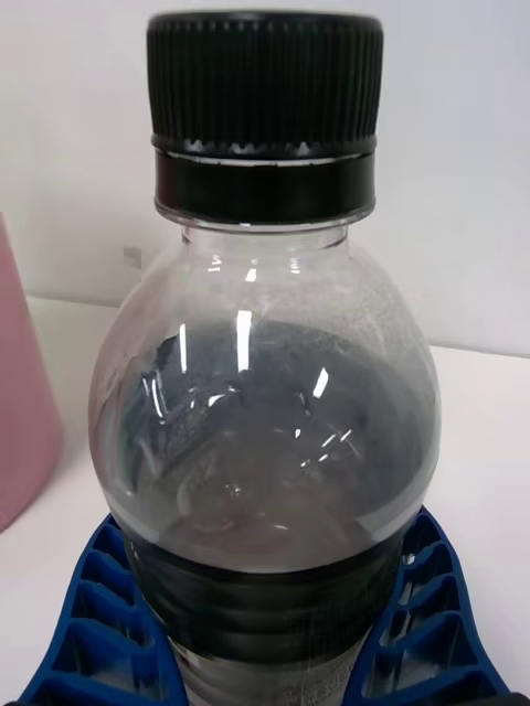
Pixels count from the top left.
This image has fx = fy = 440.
Prompt: Find the real distance, not the image one, between the surface at (390, 122) and the surface at (151, 178). In metres, please.
Response: 0.172 meters

Prompt: Depth to the surface at (84, 517), please. In metres, please.
Response: 0.224 meters

Prompt: The surface at (472, 565) vs the surface at (390, 122), which is nearer the lens?
Response: the surface at (472, 565)

